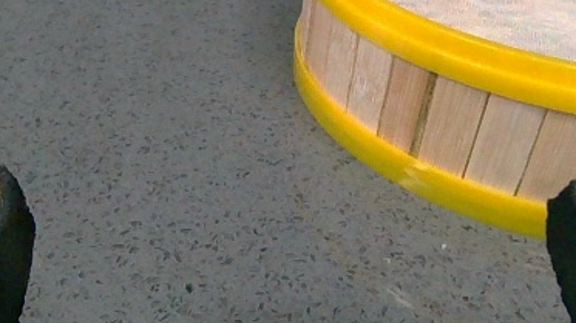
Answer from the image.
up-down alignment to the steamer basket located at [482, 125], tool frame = 1.7 in down
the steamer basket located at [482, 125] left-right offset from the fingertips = 3.0 in right
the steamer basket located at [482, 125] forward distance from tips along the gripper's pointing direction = 3.7 in
